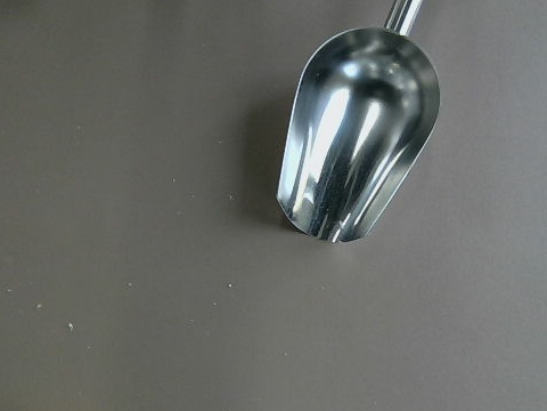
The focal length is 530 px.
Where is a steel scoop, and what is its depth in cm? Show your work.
Location: (360, 135)
Edges: (305, 67), (439, 101)
Size in the image = √((439 - 305)² + (101 - 67)²) = 138 px
Real size ≈ 9.4 cm
Distance from the camera = focal length · real size / size in the image = 530 · 9.4 / 138 = 36.1 cm
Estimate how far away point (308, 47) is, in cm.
40.7
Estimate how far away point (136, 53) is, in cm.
40.4
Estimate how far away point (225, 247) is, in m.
0.380
